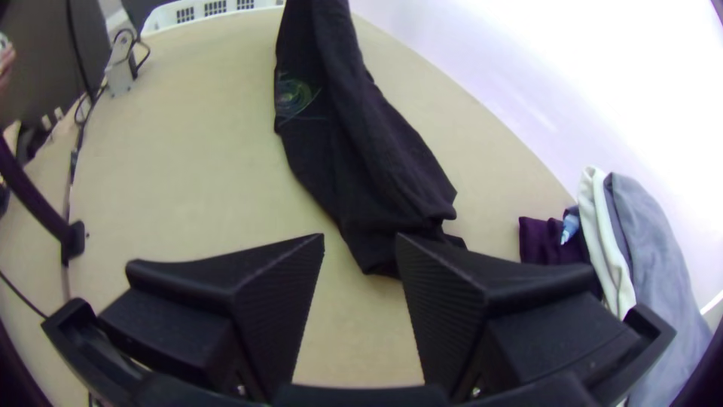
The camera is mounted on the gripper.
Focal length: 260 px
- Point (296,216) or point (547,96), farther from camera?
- Point (547,96), by depth.
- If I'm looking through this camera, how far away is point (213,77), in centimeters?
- 38.1 cm from the camera.
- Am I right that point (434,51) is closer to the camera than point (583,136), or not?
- No
